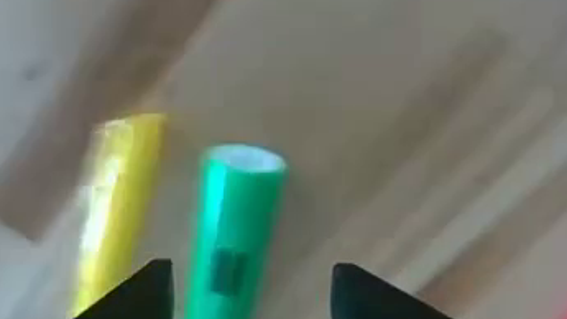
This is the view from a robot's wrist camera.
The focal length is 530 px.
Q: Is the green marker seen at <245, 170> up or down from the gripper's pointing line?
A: Move the gripper up.
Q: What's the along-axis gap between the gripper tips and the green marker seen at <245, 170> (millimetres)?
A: Around 16 millimetres to go.
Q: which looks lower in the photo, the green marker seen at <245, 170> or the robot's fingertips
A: In the photo, the robot's fingertips appear lower than the green marker seen at <245, 170>.
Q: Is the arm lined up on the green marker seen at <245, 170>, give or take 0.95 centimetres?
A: no
